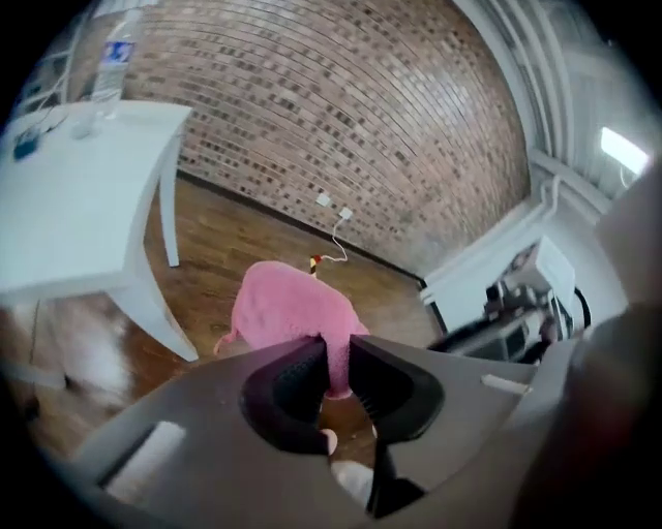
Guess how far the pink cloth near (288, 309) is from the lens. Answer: 0.10 m
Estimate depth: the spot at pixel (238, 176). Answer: 1.05 m
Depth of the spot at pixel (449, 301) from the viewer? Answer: 2.01 m
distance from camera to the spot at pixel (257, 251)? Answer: 1.05 m
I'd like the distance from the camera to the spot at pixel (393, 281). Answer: 1.98 m
